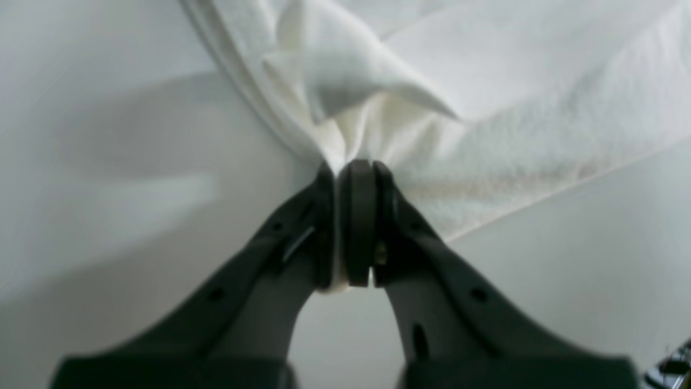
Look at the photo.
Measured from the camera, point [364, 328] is 12.6 centimeters away.
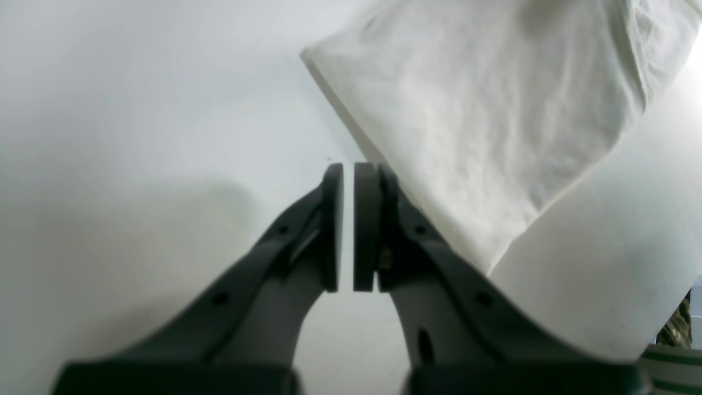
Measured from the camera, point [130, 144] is 19.3 centimeters away.
